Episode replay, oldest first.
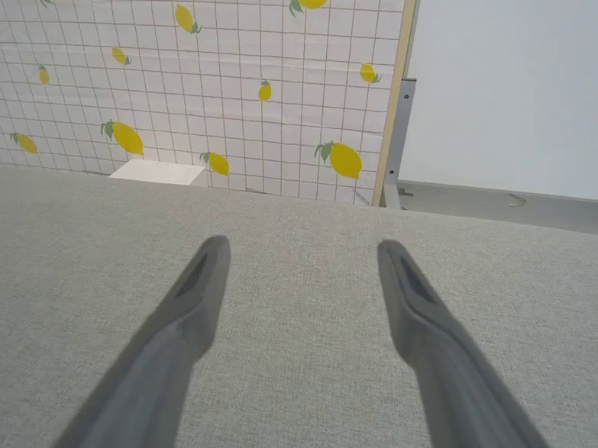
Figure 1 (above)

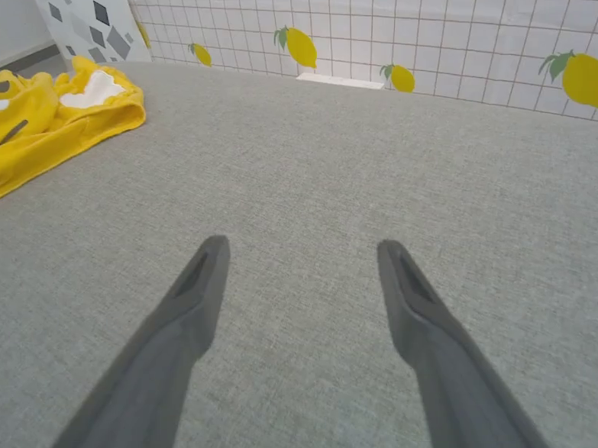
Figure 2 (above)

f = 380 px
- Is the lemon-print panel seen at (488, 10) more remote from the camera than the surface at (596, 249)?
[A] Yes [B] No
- [A] Yes
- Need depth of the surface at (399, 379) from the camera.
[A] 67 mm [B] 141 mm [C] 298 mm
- [B] 141 mm
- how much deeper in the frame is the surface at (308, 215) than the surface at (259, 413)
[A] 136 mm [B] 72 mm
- [B] 72 mm
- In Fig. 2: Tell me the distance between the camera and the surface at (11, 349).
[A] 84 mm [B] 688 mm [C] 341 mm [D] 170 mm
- [D] 170 mm
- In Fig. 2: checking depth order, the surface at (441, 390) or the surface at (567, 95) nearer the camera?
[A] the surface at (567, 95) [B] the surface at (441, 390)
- [B] the surface at (441, 390)
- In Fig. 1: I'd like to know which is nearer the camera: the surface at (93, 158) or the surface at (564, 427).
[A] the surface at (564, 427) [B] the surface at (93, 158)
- [A] the surface at (564, 427)
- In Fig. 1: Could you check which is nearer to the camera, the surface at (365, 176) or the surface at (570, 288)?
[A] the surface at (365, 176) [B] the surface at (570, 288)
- [B] the surface at (570, 288)
